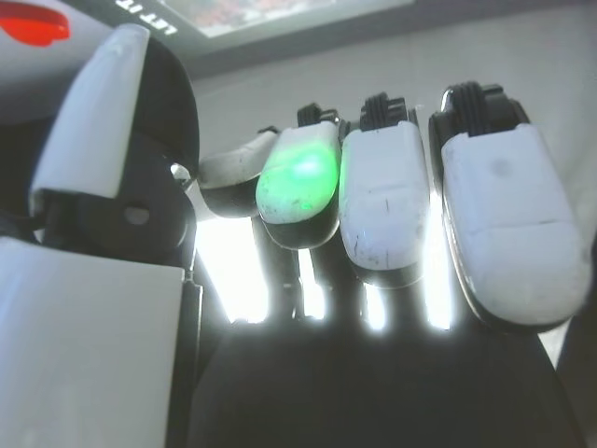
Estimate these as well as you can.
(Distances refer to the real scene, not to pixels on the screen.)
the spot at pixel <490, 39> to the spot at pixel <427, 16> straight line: 8.1 centimetres
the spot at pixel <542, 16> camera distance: 32.9 centimetres
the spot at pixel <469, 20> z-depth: 34.6 centimetres
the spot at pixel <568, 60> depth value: 33.1 centimetres
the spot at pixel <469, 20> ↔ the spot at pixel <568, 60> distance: 12.6 centimetres
